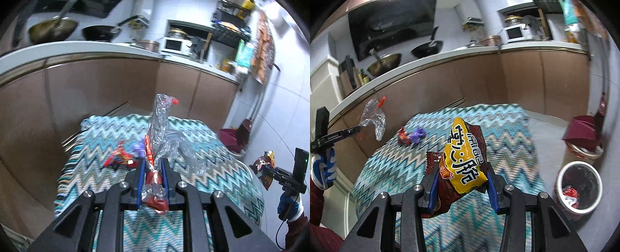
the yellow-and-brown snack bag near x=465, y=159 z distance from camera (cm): 8.9
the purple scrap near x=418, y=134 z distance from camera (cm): 43.0
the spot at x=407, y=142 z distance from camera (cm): 42.9
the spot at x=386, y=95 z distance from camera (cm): 56.0
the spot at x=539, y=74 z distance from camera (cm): 80.3
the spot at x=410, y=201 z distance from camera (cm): 6.1
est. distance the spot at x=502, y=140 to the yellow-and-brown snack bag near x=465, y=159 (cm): 24.4
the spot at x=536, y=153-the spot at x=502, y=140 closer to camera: spot at x=536, y=153
